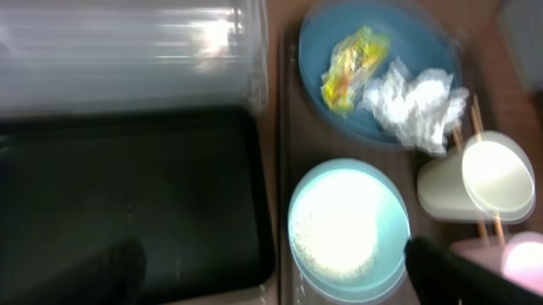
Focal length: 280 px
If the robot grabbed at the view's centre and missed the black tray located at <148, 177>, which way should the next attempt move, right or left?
Left
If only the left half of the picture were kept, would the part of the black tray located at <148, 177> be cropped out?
No
